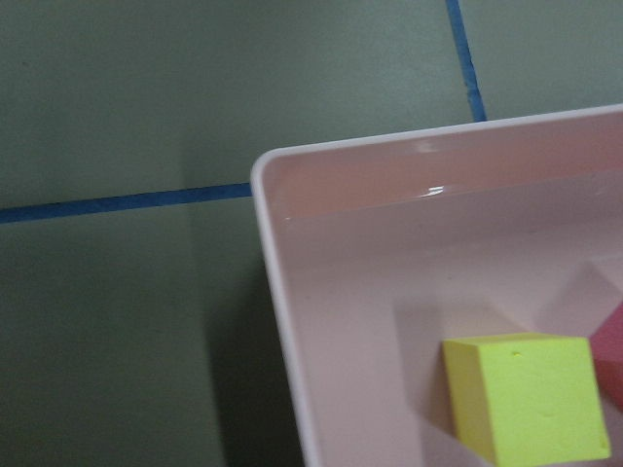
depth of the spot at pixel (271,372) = 295 millimeters
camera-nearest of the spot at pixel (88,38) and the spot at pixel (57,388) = the spot at pixel (57,388)
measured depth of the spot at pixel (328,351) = 298 millimeters
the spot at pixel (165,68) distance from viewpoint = 332 millimeters
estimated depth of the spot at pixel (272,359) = 297 millimeters
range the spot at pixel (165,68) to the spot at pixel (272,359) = 222 millimeters
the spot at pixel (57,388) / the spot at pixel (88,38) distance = 247 millimeters
